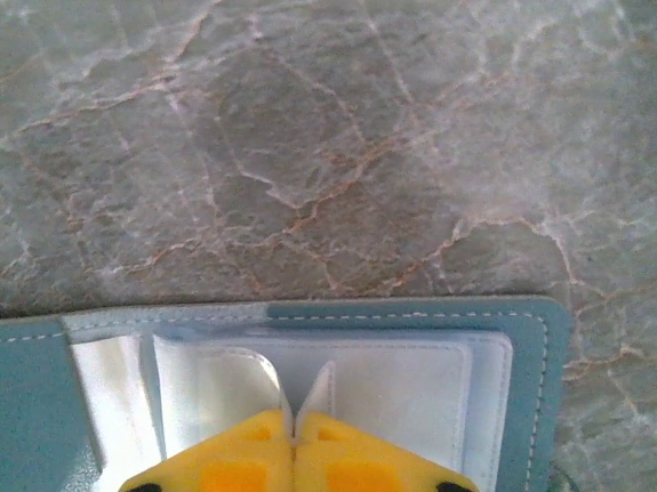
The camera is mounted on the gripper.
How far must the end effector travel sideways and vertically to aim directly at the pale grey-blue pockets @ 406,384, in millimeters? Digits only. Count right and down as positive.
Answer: (+23, -9)
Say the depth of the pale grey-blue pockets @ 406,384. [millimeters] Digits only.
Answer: 94
